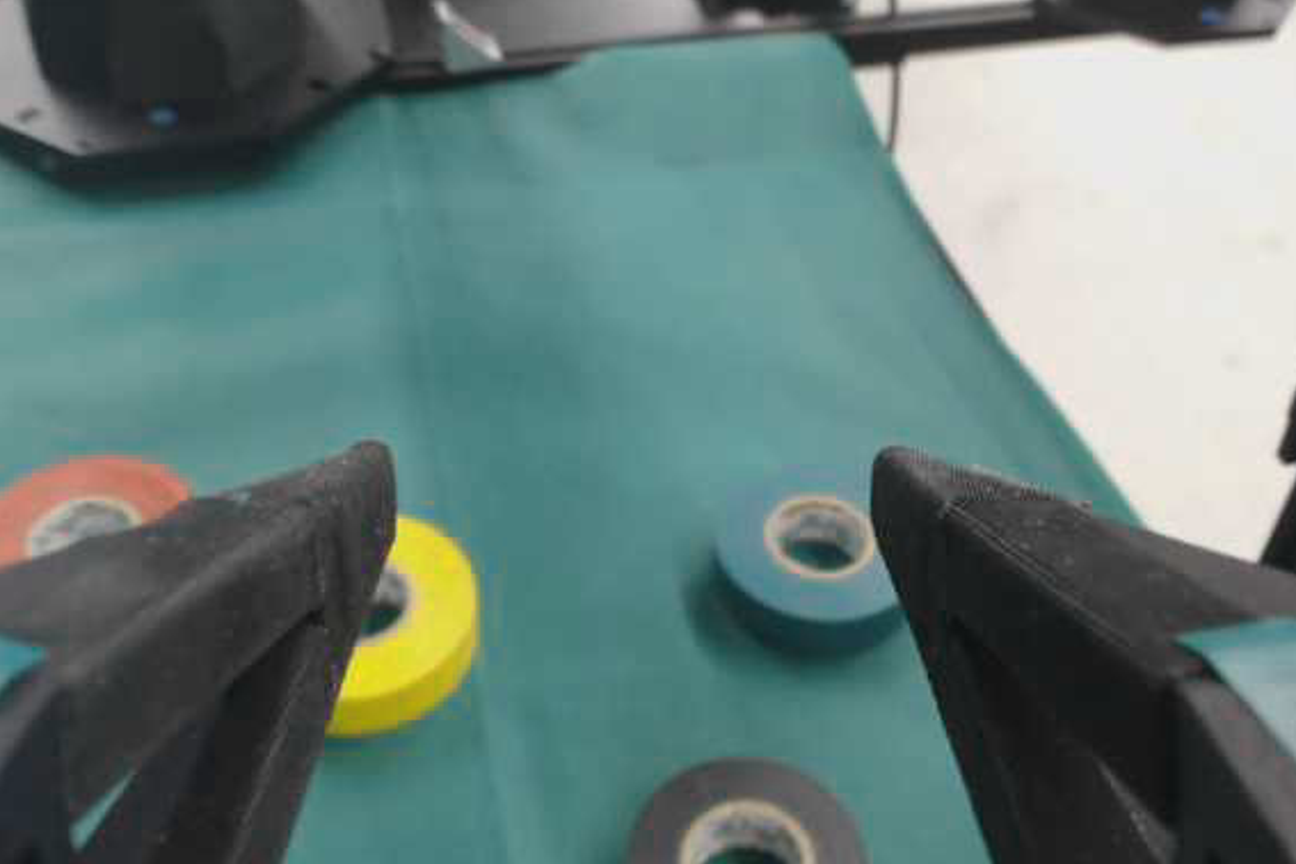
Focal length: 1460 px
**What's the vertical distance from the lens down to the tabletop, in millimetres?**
about 385 millimetres

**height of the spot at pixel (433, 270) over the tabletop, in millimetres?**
about 0 millimetres

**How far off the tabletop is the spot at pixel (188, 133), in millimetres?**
about 21 millimetres

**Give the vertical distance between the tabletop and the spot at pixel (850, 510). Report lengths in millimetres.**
about 17 millimetres

